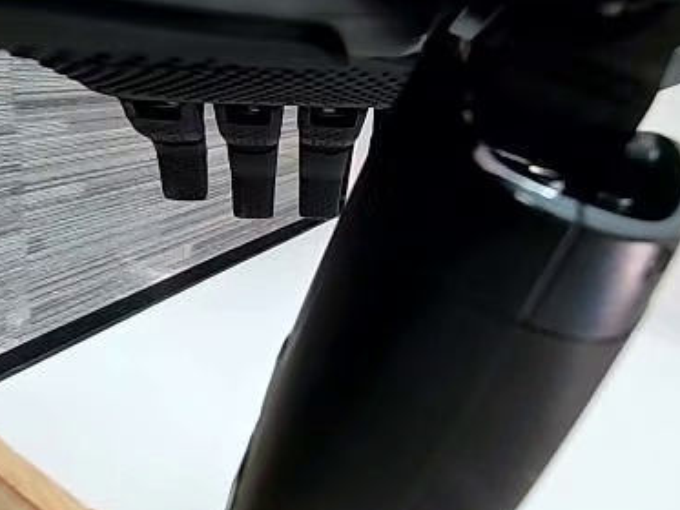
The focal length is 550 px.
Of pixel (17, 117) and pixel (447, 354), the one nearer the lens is pixel (447, 354).
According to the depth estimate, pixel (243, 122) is fourteen centimetres from the camera.
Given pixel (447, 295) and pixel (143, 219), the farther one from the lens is pixel (143, 219).
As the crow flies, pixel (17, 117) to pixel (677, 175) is eighty-one centimetres.
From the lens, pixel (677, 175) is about seven centimetres away.
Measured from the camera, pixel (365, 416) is eight centimetres away.
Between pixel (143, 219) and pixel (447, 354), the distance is ninety-five centimetres.
